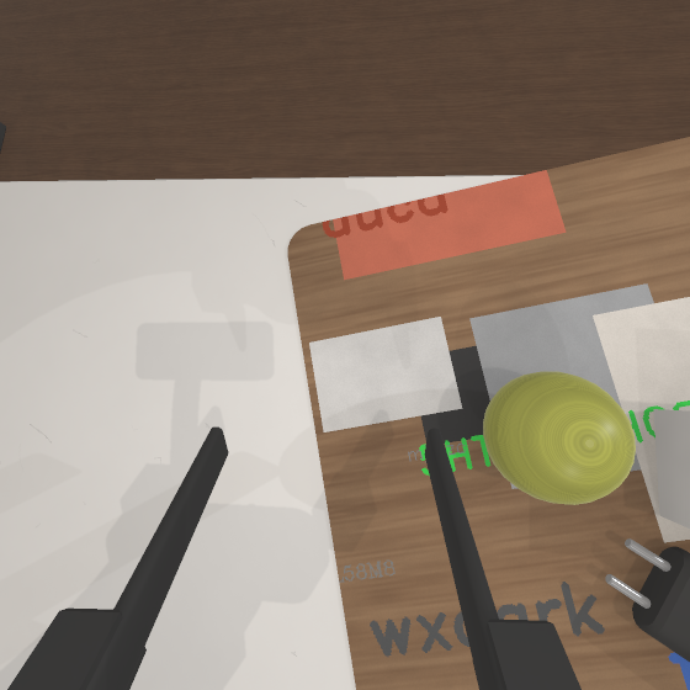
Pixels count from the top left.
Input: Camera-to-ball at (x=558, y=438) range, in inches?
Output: The depth is 4.9 in.
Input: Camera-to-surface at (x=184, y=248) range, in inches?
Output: The depth is 8.6 in.
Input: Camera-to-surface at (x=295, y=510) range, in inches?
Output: The depth is 7.3 in.
